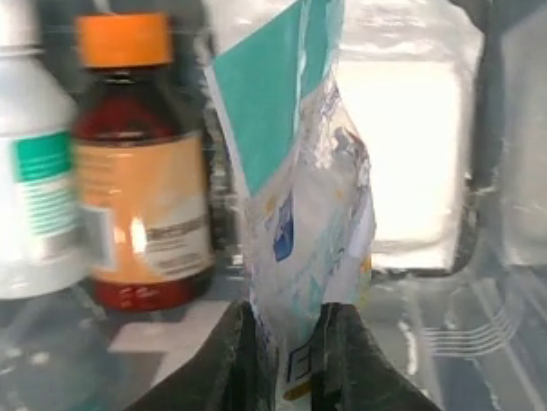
- Depth-wise, which is further back, point 125,283 or point 335,390?
- point 125,283
- In terms of depth, which comes first from the camera: point 395,24 or point 428,406?
- point 428,406
- distance camera point 417,151
I need it in centimetres.
- 25.4 cm
- the camera and point 75,140 less than 11 cm apart? Reply YES or NO.
- NO
- What is the distance between point 75,140 and point 417,151, measured point to point, in centimetres?
- 11.7 cm
